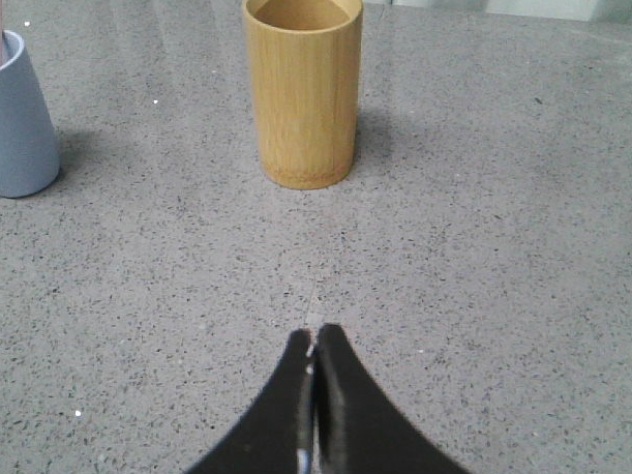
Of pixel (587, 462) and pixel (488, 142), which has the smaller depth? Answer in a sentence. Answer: It's pixel (587, 462).
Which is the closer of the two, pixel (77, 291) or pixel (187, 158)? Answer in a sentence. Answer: Pixel (77, 291) is in front.
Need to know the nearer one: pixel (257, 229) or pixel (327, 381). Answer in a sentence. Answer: Pixel (327, 381) is closer to the camera.
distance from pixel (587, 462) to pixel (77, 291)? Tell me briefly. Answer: Roughly 0.311 meters.
